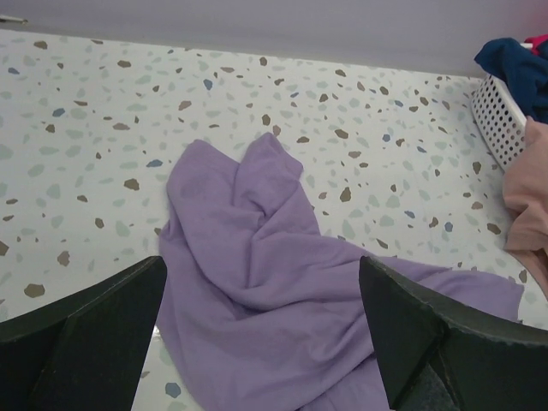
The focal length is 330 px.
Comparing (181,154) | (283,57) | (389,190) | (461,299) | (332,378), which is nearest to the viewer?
(332,378)

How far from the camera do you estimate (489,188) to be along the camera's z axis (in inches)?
19.45

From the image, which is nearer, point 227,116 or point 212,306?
point 212,306

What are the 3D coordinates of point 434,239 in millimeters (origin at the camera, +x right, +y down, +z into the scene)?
(205, 41, 440)

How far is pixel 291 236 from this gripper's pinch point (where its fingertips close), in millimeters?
226

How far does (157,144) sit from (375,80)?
36.6 centimetres

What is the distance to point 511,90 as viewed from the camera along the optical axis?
0.456 metres

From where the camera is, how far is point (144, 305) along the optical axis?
0.406 feet

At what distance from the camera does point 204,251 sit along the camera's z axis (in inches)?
14.24

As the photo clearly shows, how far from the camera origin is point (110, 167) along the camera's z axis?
15.94 inches

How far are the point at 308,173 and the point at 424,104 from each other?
0.258 m

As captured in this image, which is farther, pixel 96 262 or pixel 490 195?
pixel 490 195

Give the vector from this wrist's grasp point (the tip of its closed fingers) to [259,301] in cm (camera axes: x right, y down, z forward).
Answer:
(-1.3, 7.1, 19.2)

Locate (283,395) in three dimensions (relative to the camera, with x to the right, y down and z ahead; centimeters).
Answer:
(0.4, 18.6, 32.9)

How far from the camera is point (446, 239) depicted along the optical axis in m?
0.443

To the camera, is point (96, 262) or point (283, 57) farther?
point (283, 57)

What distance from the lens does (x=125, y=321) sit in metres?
0.108

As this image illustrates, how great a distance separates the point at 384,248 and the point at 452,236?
0.104 meters

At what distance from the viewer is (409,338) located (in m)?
0.094

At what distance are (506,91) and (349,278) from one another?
1.172 feet

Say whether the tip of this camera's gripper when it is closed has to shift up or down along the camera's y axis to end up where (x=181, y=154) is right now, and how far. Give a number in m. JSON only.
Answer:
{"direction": "up", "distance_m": 0.094}

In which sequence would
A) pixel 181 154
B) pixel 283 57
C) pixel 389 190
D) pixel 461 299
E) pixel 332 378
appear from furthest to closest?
pixel 283 57 > pixel 389 190 > pixel 181 154 > pixel 461 299 > pixel 332 378

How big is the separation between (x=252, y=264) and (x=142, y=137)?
22.4 centimetres

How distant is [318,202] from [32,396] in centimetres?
38.2

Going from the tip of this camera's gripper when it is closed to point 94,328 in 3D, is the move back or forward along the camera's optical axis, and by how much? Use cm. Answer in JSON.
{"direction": "back", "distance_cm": 5.9}

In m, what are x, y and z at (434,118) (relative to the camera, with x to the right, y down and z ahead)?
(0.252, -0.146, 0.540)

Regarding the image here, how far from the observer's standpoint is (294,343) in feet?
1.108
